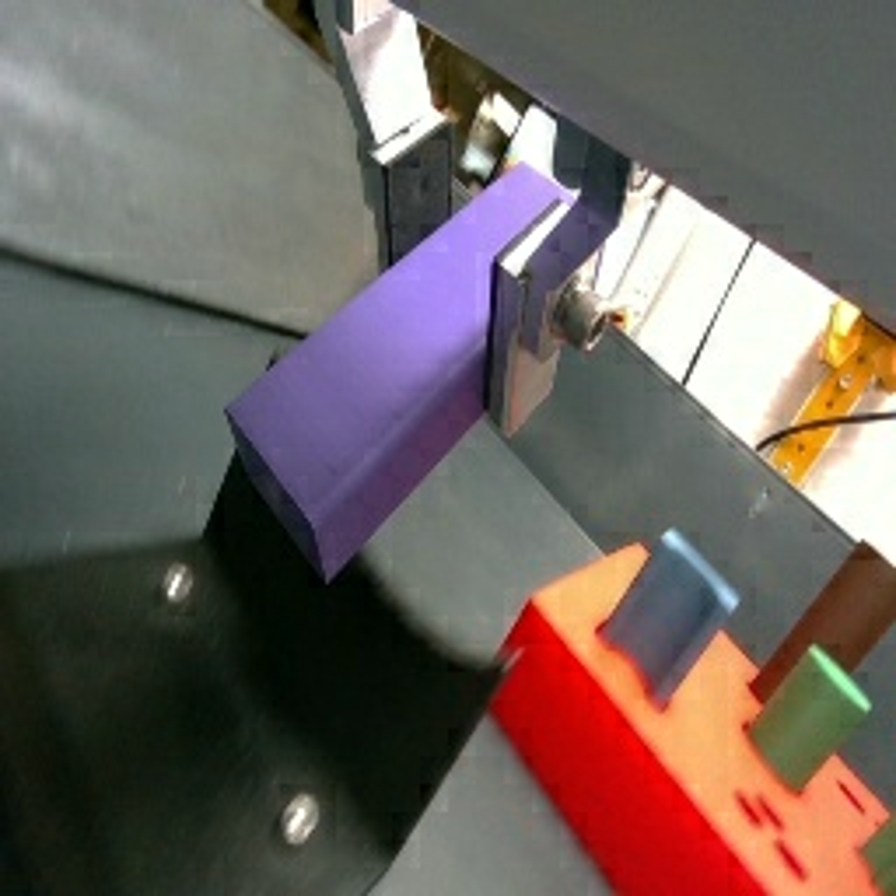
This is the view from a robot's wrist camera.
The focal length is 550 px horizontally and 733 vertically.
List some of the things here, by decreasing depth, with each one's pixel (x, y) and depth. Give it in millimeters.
- yellow metal bracket: [859, 355]; 511 mm
- brown peg: [855, 607]; 324 mm
- green peg: [817, 705]; 276 mm
- blue peg: [677, 603]; 261 mm
- red block with holes: [673, 799]; 223 mm
- black plastic part: [208, 715]; 169 mm

